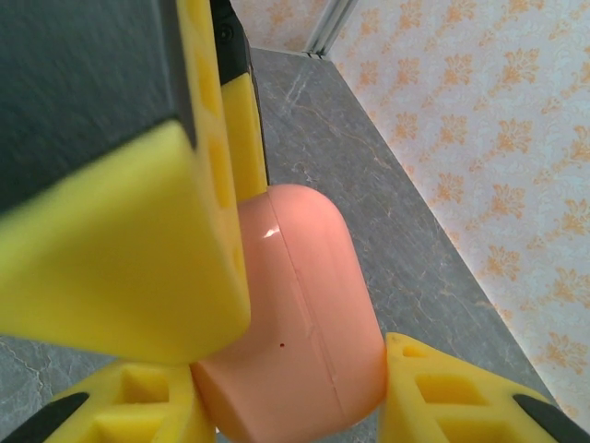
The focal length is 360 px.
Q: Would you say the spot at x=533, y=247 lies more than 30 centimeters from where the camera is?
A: Yes
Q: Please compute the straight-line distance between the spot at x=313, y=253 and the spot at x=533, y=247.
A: 55.3 centimeters
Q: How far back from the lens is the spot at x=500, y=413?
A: 5.8 centimeters
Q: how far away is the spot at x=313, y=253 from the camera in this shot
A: 7.5 centimeters
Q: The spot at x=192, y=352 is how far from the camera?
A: 6.6 centimeters
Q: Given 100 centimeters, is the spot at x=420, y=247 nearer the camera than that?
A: Yes
